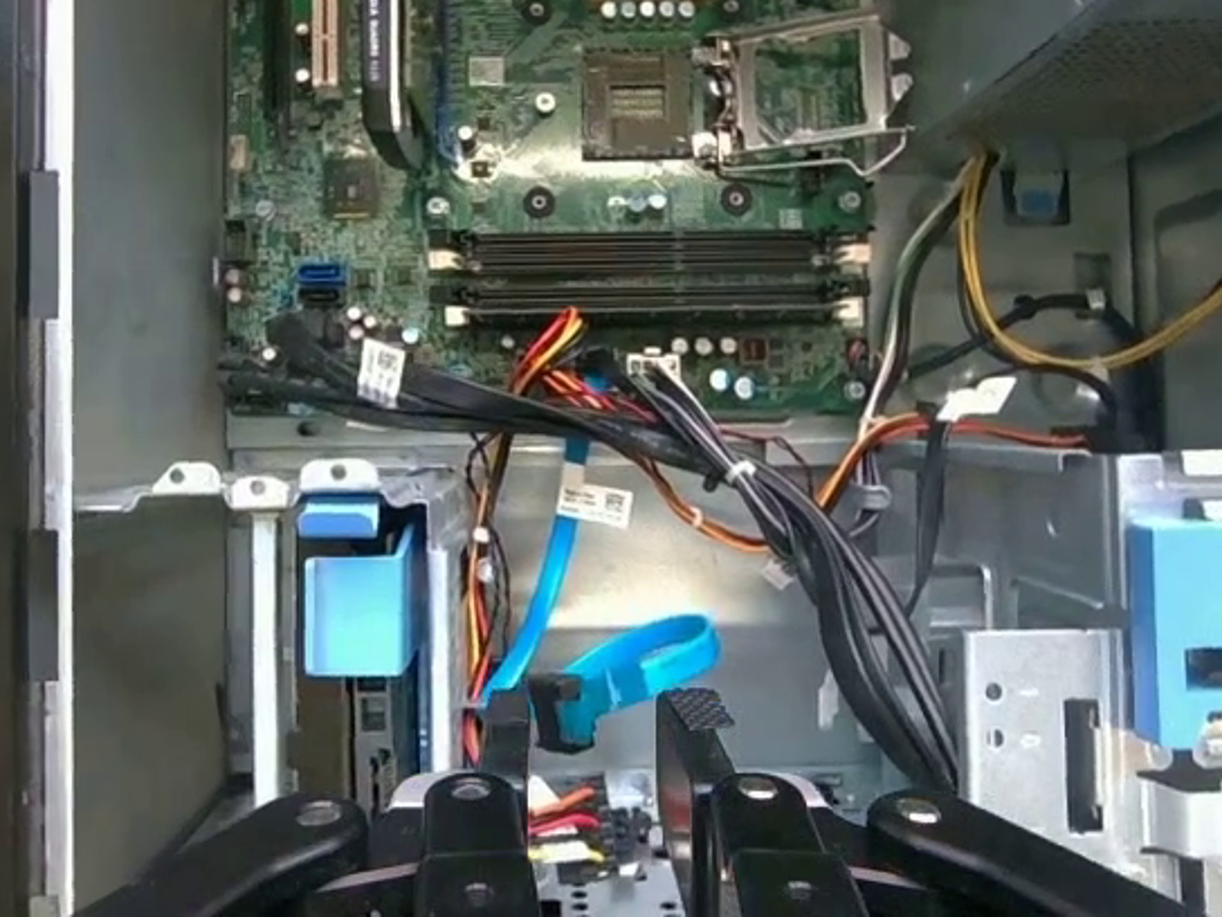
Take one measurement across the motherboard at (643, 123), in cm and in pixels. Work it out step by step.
Physical span ≈ 24.6 cm
Edge pixels: (230, 111), (892, 131)
Apparent span = sqrt((892 - 230)^2 + (131 - 111)^2) = 662 px
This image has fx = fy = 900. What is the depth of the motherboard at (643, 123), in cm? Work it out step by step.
Distance from the camera = focal length * physical span / apparent span = 900 * 24.6 / 662 = 33.4 cm
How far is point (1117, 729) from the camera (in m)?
0.189
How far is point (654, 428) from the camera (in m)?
0.285
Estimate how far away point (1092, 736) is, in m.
0.189
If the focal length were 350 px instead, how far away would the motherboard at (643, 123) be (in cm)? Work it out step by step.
Distance from the camera = focal length * physical span / apparent span = 350 * 24.6 / 662 = 13.0 cm
